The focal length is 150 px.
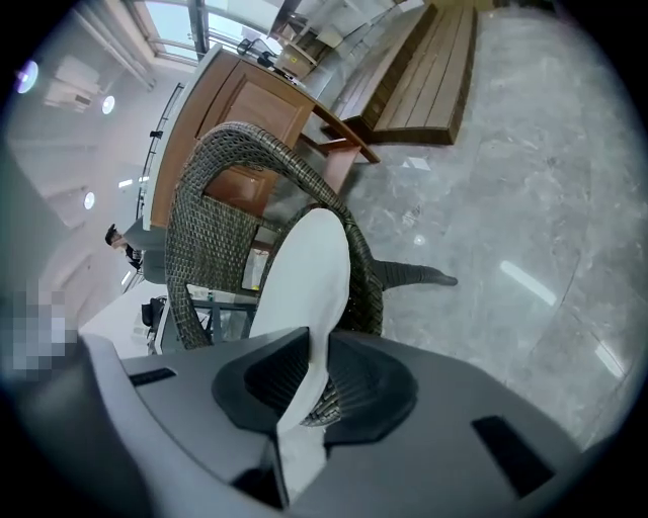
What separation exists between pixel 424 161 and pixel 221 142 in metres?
0.658

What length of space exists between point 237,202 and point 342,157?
519 millimetres

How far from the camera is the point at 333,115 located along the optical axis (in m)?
0.434

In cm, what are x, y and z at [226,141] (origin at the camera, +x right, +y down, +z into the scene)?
(-15.0, -17.9, 18.0)

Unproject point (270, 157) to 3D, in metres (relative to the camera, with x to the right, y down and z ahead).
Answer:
(-0.064, -0.123, 0.164)

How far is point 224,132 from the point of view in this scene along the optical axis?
0.163m

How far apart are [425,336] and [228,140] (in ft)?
2.163

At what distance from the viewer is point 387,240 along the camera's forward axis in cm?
55.3

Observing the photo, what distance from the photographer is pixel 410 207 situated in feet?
1.640

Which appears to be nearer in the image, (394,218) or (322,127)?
(394,218)

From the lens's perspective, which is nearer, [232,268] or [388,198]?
[232,268]

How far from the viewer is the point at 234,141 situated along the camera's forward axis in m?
0.175

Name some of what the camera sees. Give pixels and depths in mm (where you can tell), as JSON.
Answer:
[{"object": "cushion", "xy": [309, 274]}, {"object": "wicker chair", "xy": [215, 238], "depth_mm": 369}]

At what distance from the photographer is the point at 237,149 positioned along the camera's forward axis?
190mm

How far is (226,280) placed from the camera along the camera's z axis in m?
0.411

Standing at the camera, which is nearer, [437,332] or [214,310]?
[437,332]

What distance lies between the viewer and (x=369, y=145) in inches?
27.14

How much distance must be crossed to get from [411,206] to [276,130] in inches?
20.65
